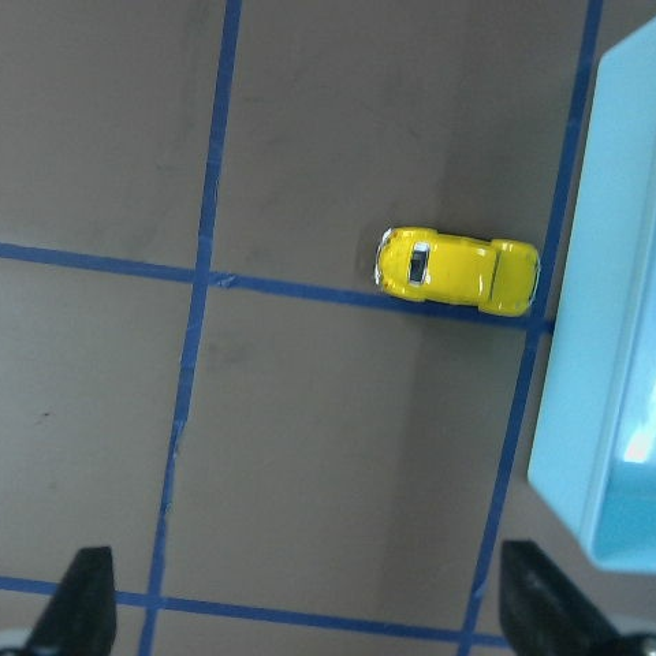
**Question:** How far left or right should I steer the arm to line up with the teal bin near (595, 342)?
**Answer:** It comes to 7.7 inches to the right.

**Question:** What's the planar correction from the current tool axis to the yellow beetle car near (455, 272)?
**Answer:** Correction is 4.6 inches to the right and 2.6 inches up.

**Question:** How far does the teal bin near (595, 342) lie from the point of view of this shot?
**Answer:** Close to 15.3 inches.

